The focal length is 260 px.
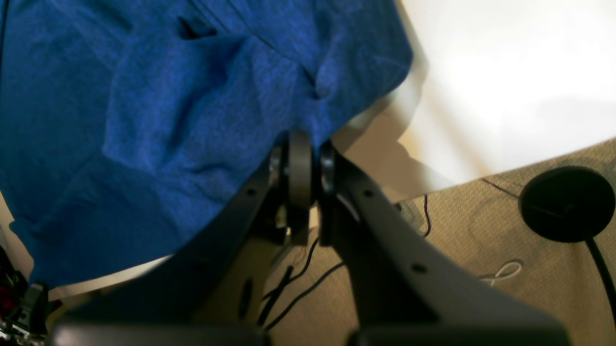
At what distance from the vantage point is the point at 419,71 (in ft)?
0.339

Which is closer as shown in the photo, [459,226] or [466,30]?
[466,30]

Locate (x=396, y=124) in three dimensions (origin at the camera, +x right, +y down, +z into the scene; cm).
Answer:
(3.8, -2.1, 11.5)

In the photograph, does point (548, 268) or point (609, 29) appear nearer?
point (609, 29)

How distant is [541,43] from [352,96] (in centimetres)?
6.3

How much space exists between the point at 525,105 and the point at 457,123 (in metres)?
0.022

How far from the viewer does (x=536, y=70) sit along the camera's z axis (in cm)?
8.8

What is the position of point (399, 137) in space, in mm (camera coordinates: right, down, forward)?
(40, -16, 116)

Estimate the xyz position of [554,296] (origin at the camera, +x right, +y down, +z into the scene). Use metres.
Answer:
(0.698, 0.349, 0.736)

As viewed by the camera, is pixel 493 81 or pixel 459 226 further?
pixel 459 226

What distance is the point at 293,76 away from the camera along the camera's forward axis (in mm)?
118

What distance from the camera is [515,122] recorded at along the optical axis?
0.315 feet

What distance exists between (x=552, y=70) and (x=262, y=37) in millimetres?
112

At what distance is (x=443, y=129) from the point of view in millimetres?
107

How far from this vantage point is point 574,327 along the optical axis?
74.3cm

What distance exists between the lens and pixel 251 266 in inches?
2.89

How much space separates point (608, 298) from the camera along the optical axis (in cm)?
68.0

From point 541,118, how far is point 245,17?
0.126 metres

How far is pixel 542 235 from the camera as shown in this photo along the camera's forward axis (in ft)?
2.275

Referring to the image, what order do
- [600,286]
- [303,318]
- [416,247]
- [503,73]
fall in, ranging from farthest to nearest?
[303,318]
[600,286]
[503,73]
[416,247]

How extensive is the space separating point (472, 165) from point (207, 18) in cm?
13.8

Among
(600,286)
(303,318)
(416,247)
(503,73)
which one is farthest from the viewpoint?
(303,318)

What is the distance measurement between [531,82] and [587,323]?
105.2 centimetres
